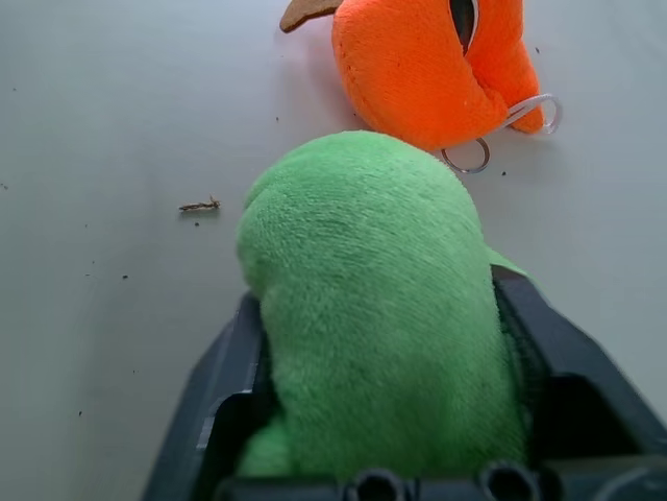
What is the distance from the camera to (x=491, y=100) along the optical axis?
0.157 meters

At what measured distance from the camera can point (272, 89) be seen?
0.541ft

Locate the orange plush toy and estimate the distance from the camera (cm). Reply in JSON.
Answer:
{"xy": [434, 63], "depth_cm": 14.4}

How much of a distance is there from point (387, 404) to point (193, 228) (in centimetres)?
9.6

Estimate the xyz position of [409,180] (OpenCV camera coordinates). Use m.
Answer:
(0.015, -0.013, 0.078)

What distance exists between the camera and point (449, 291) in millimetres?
69

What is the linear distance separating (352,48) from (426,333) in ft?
0.377

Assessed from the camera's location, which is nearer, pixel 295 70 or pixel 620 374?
pixel 620 374

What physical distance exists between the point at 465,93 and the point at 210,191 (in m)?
0.100

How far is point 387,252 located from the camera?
0.226ft

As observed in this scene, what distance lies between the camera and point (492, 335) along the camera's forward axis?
0.070 meters

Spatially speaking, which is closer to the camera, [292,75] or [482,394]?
[482,394]

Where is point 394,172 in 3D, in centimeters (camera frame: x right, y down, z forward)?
(1.3, -1.5, 7.8)

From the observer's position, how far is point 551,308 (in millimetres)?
72

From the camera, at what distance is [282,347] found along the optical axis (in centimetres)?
6.9

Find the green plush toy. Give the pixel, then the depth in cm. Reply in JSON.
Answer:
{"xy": [379, 314], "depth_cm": 6.5}

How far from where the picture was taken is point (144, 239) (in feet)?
0.435

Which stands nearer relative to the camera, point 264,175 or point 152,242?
point 264,175

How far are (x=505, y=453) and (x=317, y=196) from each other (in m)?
0.054
